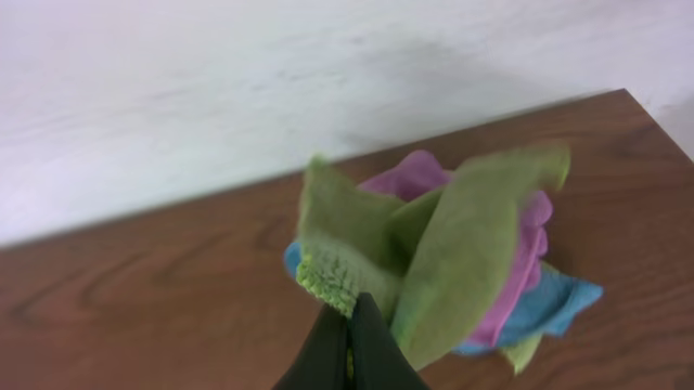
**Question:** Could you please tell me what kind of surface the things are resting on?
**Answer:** A brown, wood-grain surface

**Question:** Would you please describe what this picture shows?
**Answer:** A dark gripper at the bottom edge reaches toward a crumpled pile of green, purple and blue fabric on a brown wood-grain surface beside a white wall-like area.

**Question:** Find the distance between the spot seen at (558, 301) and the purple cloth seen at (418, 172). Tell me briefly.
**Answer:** ~18.4 cm

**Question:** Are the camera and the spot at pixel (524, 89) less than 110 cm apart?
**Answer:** yes

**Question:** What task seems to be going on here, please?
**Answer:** Handling or picking up cloths

